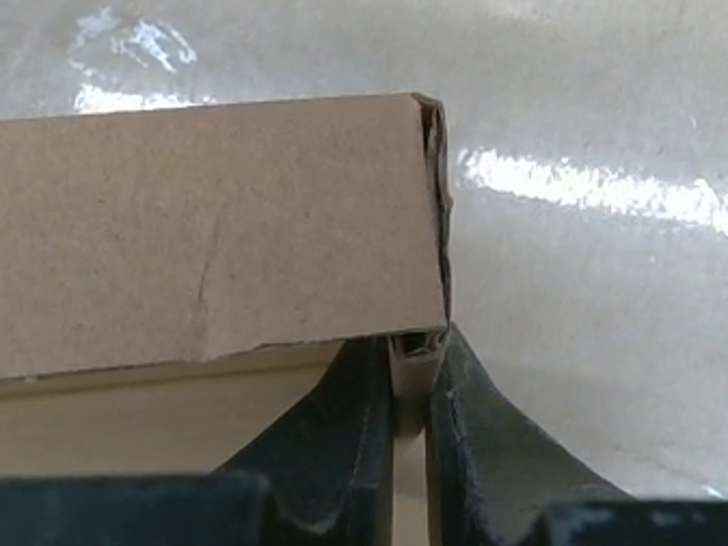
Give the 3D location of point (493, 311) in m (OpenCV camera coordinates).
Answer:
(0.043, 0.013, 0.281)

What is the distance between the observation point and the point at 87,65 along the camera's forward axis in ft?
0.99

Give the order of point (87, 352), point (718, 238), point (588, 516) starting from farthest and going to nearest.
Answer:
point (718, 238)
point (87, 352)
point (588, 516)

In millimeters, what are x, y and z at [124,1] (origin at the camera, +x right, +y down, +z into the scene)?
(-84, -96, 299)

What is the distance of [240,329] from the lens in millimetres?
87

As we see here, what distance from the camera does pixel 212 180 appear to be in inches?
3.68

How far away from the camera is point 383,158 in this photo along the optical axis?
9.6 cm

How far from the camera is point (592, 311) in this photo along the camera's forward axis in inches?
10.84

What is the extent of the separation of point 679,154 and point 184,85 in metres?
0.17

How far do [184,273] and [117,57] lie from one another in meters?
0.23

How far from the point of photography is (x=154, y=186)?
93 mm

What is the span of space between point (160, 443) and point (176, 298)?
14.3 cm

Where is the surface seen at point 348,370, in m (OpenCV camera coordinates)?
(-0.002, 0.013, 0.117)

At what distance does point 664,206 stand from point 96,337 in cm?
22.4

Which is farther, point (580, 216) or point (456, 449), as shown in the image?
point (580, 216)

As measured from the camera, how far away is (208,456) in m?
0.22

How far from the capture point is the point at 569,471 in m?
0.09

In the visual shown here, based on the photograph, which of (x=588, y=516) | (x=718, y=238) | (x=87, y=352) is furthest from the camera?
(x=718, y=238)

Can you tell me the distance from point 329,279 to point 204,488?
0.185 feet

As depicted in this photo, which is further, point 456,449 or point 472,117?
point 472,117

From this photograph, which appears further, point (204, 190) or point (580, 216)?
point (580, 216)

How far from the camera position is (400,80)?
284mm
